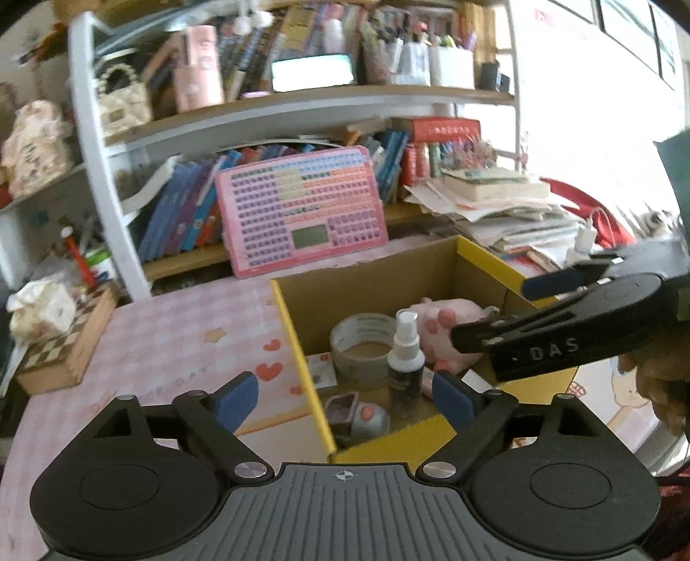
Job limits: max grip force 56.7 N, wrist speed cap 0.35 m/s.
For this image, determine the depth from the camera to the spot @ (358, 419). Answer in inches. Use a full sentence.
Looking through the camera, the spot @ (358, 419) is about 10.5 inches away.

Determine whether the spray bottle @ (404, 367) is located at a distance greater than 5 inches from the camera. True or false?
true

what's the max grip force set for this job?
56.7 N

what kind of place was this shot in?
A cluttered desk with bookshelves

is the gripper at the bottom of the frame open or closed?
The gripper is open.

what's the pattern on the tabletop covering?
Pink and white checks with hearts

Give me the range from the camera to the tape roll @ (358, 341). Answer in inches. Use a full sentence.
As far as I can tell, the tape roll @ (358, 341) is 15.9 inches from the camera.

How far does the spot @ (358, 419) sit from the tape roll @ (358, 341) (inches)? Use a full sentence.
The distance separating the tape roll @ (358, 341) and the spot @ (358, 419) is roughly 5.8 inches.

